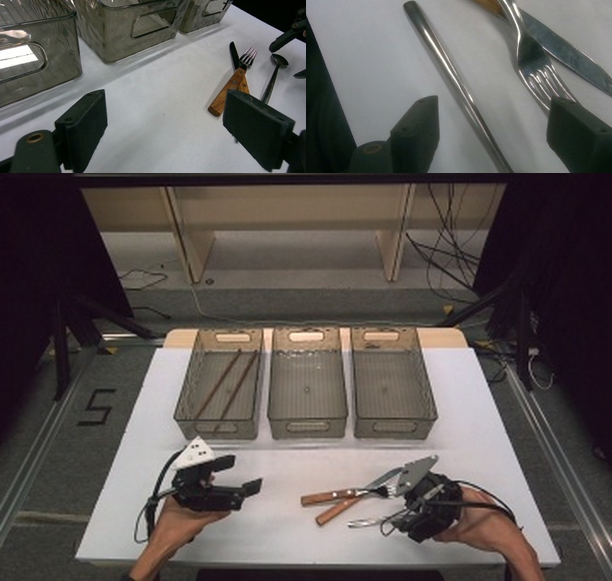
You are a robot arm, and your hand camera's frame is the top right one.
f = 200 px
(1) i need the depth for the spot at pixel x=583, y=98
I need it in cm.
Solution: I'd estimate 13.2 centimetres.
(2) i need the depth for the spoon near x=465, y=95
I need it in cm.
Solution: I'd estimate 13.3 centimetres.
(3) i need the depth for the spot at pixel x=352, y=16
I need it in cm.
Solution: I'd estimate 14.1 centimetres.
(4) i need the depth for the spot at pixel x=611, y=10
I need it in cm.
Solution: I'd estimate 14.2 centimetres.
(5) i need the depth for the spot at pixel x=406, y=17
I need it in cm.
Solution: I'd estimate 14.1 centimetres.
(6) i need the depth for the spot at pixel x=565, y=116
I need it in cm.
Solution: I'd estimate 8.0 centimetres.
